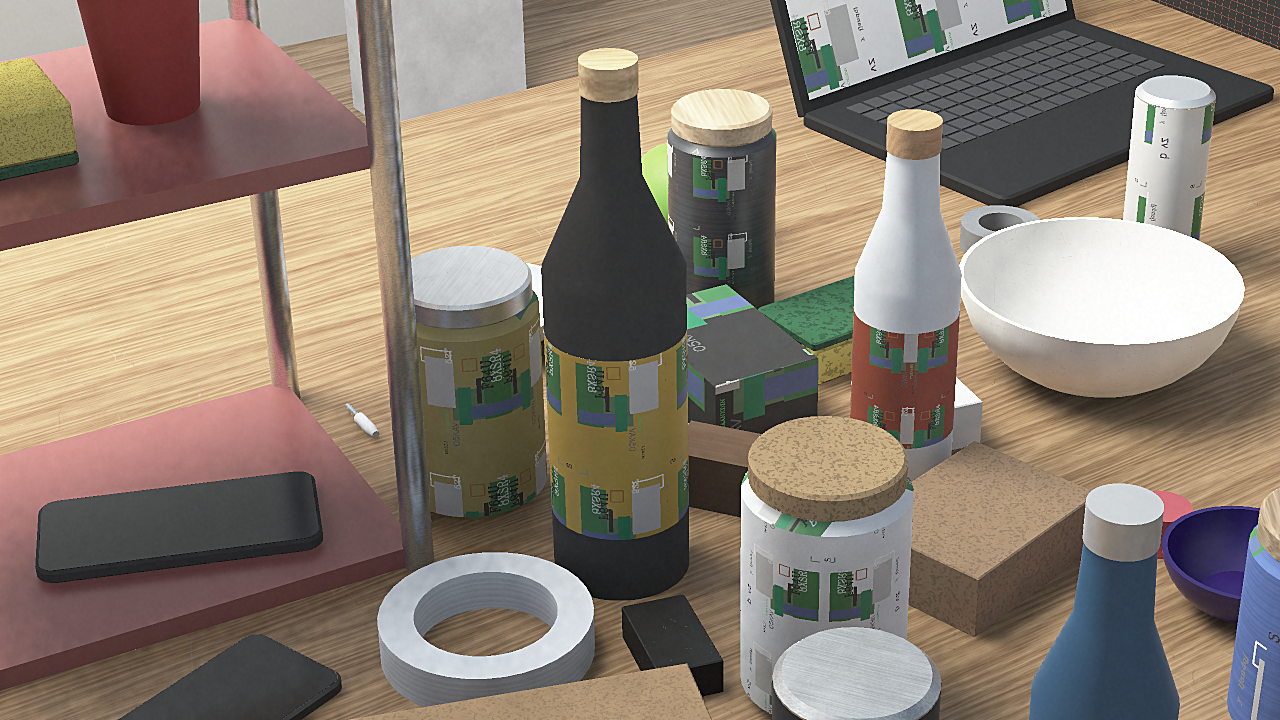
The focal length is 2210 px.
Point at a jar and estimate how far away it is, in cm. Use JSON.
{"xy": [480, 381], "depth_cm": 123.2}
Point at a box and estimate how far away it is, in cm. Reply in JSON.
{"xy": [989, 535], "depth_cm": 119.0}
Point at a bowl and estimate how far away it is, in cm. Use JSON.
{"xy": [1099, 303], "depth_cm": 147.1}
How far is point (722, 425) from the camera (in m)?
1.341
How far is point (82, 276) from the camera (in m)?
1.569
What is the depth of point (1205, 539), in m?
1.219
